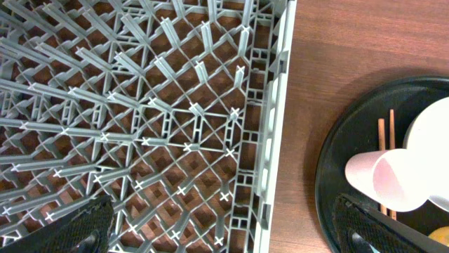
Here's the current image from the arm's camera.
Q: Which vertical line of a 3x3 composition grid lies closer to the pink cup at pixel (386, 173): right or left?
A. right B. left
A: A
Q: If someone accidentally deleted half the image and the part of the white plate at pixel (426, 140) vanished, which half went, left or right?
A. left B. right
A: B
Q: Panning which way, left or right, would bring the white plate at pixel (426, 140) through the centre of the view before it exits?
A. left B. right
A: B
